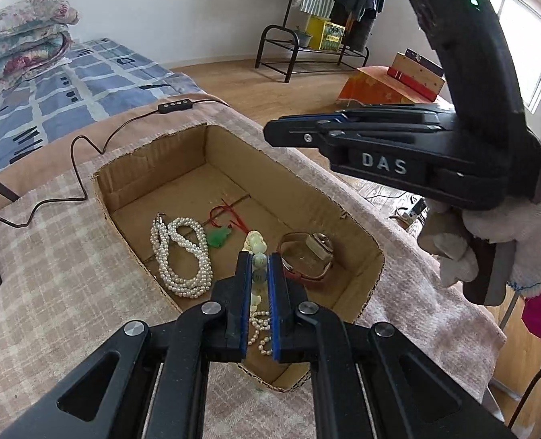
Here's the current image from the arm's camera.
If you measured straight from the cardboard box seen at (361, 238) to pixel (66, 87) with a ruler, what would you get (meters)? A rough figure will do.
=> 0.78 metres
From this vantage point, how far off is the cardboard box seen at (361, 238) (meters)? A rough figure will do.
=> 0.24 metres
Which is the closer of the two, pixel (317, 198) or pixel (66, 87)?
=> pixel (317, 198)
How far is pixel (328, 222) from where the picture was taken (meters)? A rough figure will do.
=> 0.26 metres
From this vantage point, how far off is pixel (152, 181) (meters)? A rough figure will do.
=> 0.27 metres
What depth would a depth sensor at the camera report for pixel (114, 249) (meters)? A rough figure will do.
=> 0.22 metres
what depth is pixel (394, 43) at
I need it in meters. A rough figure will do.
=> 2.14 metres
